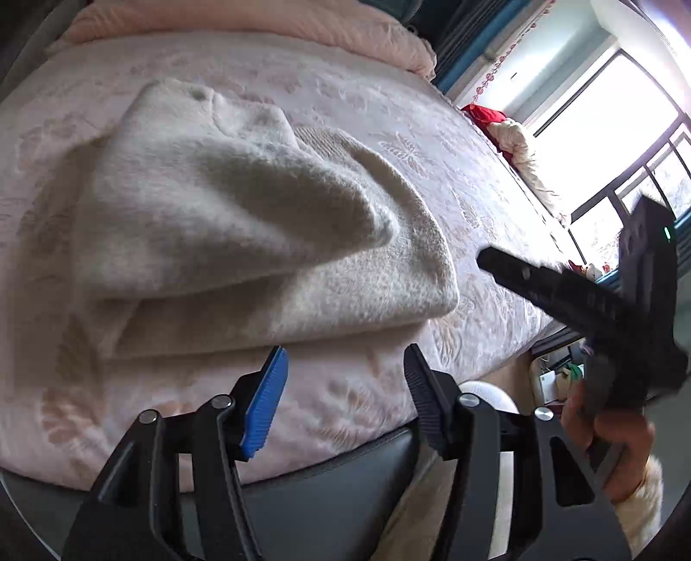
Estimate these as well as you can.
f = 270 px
camera to the surface at (318, 110) distance pls
Reply in plain English.
=> From the look of it, the surface at (318, 110) is 366 mm from the camera.
What is the distance between the camera and the surface at (415, 228)? Reply in plain English.
=> The surface at (415, 228) has a depth from the camera of 256 mm.
How much distance separates the camera from the surface at (400, 383)? Reply in plain English.
=> Along the camera's viewing axis, the surface at (400, 383) is 203 mm out.
